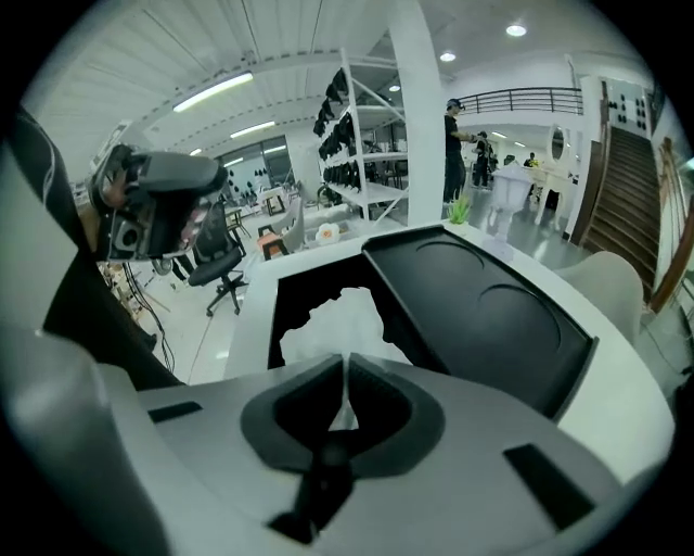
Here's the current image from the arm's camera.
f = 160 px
What depth would a depth sensor at the camera report for the spot at (337,133), in cm? Leave out the unit.
127
Say which is nearer to the lens: the spot at (285,226) or the spot at (243,320).
spot at (243,320)
Determine whether the spot at (200,263) is positioned farther from the camera than the spot at (447,366).
yes
how far is the spot at (215,244) from the spot at (447,366) in real life
(in cm) Leave out the unit.
186
